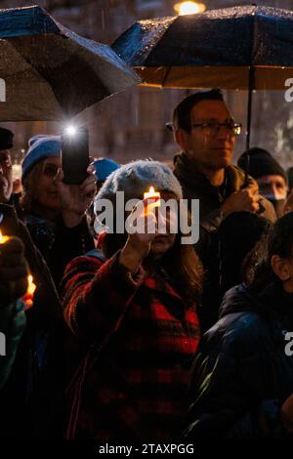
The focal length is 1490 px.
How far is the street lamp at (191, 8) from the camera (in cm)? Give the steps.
Edge pixels: (174, 9), (205, 6)
Actual span: about 23.3 cm
Apparent span = sqrt((205 - 174)^2 + (9 - 6)^2) = 31 px
Depth = focal length * actual span / apparent span = 1490 * 23.3 / 31 = 1119.9 cm
